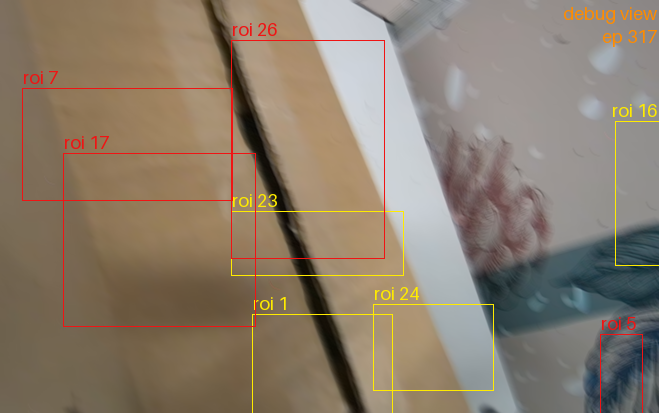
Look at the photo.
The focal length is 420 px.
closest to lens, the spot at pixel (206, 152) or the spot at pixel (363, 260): the spot at pixel (206, 152)
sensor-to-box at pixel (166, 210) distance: 0.114 metres
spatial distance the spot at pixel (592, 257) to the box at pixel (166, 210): 0.613 metres
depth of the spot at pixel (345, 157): 0.185 metres
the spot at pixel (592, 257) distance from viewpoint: 0.592 metres
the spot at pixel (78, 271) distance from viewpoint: 0.104 metres
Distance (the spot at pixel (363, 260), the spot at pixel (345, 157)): 0.044 metres
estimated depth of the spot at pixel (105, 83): 0.113 metres
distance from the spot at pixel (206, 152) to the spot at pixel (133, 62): 0.034 metres
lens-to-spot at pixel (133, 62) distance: 0.122 metres
